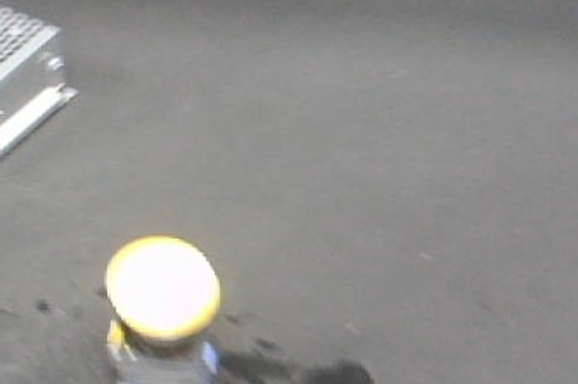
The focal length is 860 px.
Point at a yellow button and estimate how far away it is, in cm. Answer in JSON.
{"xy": [163, 284], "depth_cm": 30.6}
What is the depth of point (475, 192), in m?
0.440
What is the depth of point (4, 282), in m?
0.403
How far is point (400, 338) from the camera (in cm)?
38.2
